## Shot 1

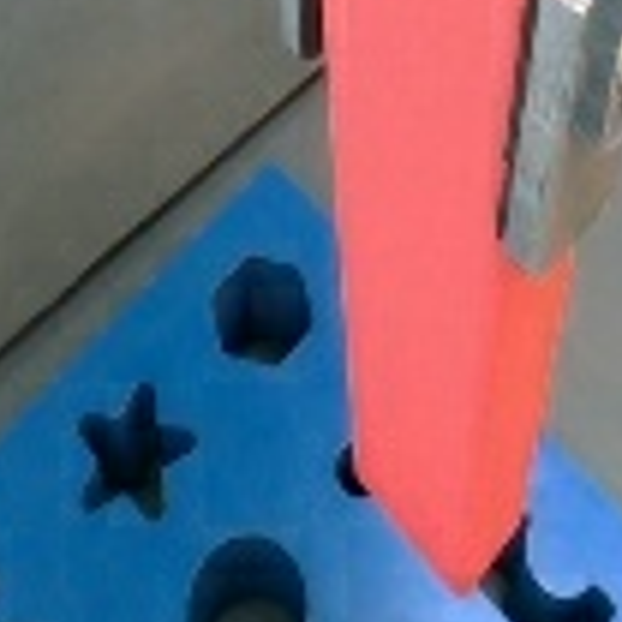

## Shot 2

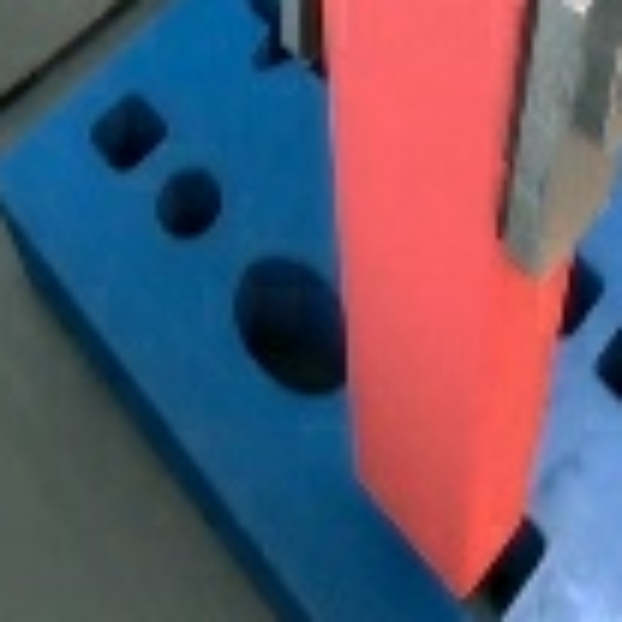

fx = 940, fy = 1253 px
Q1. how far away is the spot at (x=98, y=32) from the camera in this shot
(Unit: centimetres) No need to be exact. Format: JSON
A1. {"value_cm": 42}

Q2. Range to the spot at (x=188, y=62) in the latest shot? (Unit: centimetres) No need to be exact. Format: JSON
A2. {"value_cm": 34}

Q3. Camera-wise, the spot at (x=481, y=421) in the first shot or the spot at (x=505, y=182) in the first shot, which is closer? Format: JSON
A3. {"value": "spot at (x=505, y=182) in the first shot"}

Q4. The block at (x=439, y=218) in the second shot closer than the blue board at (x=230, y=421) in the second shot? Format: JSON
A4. {"value": true}

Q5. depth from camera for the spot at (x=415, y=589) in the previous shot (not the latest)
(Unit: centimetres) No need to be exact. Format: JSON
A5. {"value_cm": 34}

